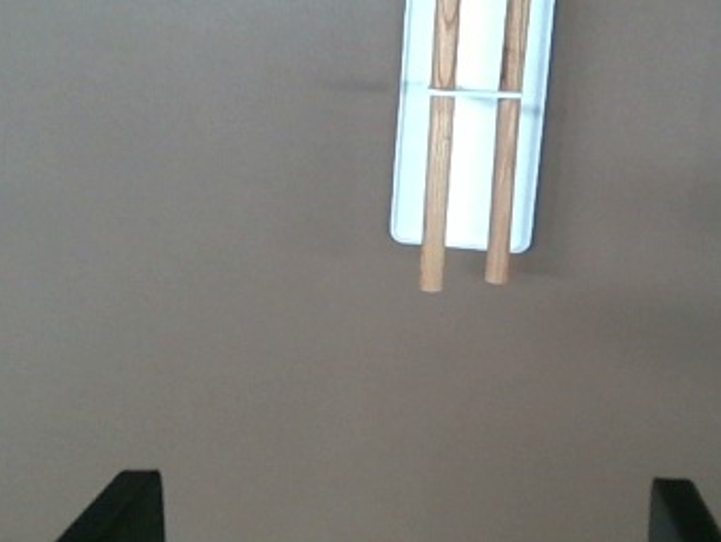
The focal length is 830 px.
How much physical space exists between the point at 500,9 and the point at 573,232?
0.173 meters

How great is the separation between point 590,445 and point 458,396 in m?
0.112

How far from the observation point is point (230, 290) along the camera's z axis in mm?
661

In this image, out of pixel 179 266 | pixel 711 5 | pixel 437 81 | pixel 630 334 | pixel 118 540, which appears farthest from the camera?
pixel 179 266

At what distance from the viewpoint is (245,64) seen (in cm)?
61.6

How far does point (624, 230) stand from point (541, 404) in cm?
15.2

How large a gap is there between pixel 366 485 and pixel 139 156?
1.036 ft

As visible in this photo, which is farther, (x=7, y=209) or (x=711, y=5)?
(x=7, y=209)

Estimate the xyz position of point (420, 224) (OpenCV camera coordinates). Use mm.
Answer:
(45, -35, 614)

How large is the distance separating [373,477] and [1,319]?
1.057 ft

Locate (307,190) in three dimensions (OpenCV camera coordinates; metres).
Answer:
(-0.039, -0.062, 0.632)

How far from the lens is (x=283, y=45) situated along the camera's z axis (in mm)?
608

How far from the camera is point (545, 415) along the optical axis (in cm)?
64.6

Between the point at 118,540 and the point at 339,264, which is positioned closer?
the point at 118,540

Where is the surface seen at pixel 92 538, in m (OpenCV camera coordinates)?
(-0.041, 0.041, 0.135)

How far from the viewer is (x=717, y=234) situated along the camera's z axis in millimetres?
590

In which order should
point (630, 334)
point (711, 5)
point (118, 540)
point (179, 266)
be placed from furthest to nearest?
point (179, 266) > point (630, 334) > point (711, 5) > point (118, 540)

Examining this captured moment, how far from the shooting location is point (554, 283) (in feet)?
2.033

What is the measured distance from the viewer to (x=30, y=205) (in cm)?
66.8

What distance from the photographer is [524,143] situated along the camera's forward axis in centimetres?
59.3

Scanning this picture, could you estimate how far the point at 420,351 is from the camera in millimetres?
649

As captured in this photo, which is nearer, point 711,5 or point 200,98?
point 711,5

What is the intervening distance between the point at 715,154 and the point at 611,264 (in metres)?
0.112
